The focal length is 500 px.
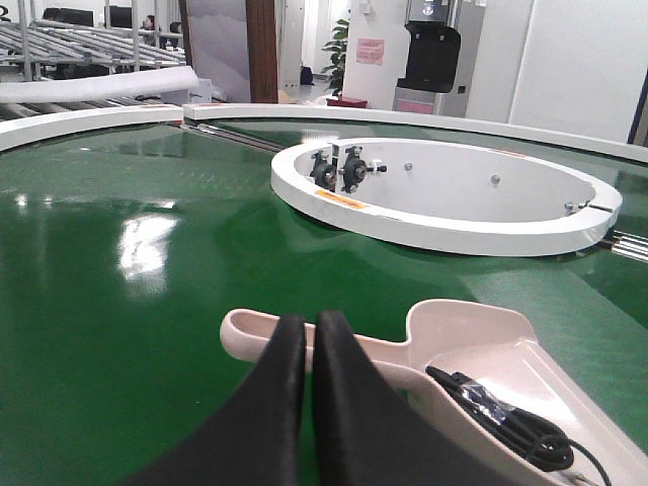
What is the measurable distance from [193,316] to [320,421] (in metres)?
0.36

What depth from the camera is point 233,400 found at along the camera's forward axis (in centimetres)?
8.1

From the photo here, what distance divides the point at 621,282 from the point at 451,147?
61.2 centimetres

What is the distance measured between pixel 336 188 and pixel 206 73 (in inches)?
51.68

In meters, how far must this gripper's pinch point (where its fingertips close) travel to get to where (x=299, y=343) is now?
0.02

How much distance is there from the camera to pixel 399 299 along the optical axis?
518 millimetres

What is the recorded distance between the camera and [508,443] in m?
0.31

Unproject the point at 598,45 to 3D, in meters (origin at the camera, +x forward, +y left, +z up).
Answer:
(3.176, -1.825, 1.109)

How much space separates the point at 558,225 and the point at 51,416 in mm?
612

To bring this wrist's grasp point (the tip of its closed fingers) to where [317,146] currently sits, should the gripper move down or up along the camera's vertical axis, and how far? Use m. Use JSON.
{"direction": "up", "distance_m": 0.182}

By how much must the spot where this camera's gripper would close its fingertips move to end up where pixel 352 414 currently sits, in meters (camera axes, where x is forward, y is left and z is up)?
(-0.043, -0.006, 0.000)

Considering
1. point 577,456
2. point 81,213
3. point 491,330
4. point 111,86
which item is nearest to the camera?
point 577,456

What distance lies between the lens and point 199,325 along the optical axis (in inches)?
17.39

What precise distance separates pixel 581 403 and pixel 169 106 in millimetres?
1232

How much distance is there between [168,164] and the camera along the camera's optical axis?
0.94 m

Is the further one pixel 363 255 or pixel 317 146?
pixel 317 146

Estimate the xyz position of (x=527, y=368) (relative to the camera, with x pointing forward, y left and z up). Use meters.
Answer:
(0.416, -0.180, -0.122)

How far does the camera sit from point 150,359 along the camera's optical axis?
39.1cm

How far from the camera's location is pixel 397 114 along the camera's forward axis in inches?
68.99

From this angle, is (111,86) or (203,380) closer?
(203,380)

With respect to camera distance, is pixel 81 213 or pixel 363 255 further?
pixel 81 213

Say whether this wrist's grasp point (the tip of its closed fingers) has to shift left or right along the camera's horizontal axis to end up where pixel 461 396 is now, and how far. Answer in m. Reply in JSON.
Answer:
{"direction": "right", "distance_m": 0.104}

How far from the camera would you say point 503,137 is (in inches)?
63.40

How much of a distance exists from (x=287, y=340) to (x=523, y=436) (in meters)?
0.28

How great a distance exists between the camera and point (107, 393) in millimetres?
353

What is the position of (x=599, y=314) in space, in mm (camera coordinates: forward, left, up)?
(521, -300, -97)

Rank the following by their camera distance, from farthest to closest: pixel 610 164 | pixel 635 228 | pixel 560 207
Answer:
pixel 610 164
pixel 560 207
pixel 635 228
